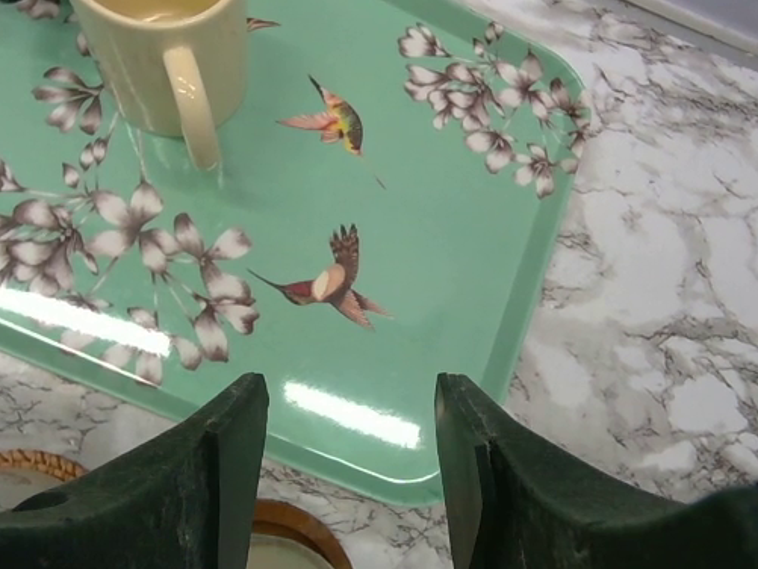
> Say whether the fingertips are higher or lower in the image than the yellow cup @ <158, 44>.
Lower
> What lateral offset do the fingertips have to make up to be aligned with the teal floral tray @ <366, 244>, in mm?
3 mm to the right
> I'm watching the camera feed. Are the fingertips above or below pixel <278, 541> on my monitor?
Above
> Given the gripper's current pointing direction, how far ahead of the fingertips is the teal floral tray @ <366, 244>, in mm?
174 mm
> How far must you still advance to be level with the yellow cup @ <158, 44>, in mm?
176 mm
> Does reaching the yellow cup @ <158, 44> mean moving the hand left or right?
Left
